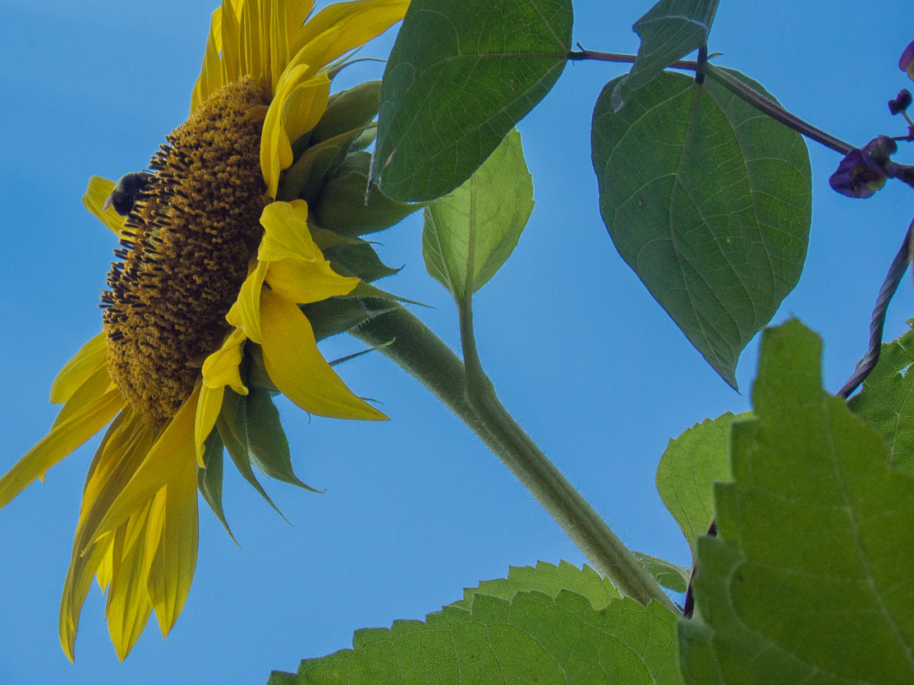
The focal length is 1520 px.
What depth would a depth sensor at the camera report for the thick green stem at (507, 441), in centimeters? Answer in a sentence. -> The distance from the camera to the thick green stem at (507, 441) is 32.6 cm.
